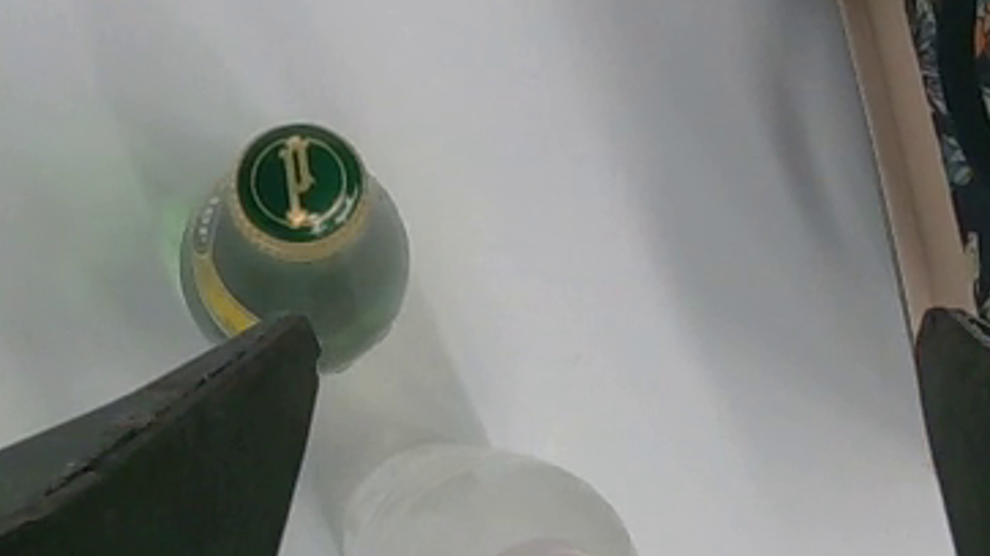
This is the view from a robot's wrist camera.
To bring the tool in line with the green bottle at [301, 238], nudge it left.
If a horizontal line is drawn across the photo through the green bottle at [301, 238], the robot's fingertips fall below it.
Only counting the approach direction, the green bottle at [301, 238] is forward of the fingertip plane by 0.052 metres.
